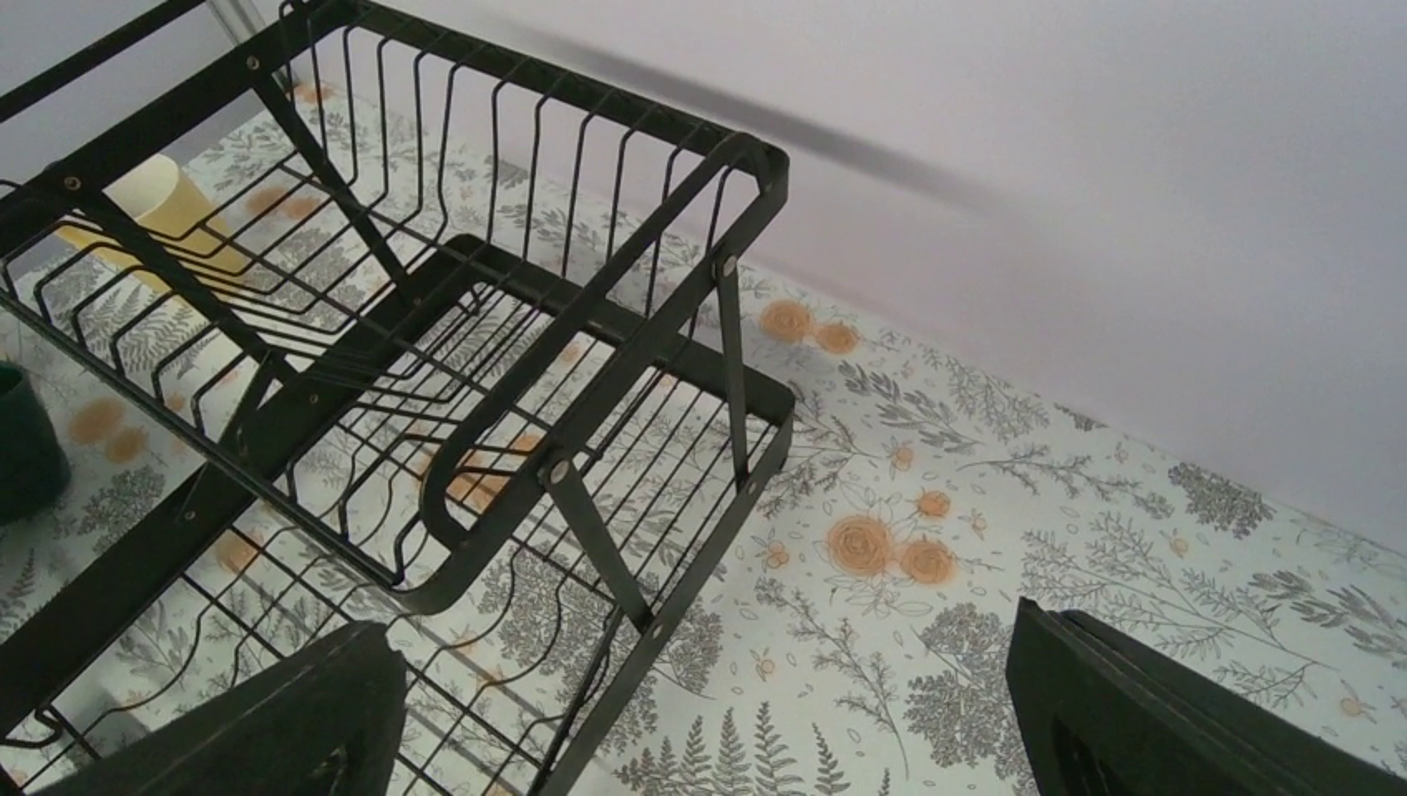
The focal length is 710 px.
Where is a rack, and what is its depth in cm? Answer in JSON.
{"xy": [477, 413], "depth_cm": 18.7}
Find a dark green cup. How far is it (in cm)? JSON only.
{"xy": [32, 455], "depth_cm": 46.8}
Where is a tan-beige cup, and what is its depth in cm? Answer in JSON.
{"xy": [153, 191], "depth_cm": 53.5}
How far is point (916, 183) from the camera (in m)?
0.406
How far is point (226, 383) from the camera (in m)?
0.544
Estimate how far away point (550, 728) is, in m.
0.397
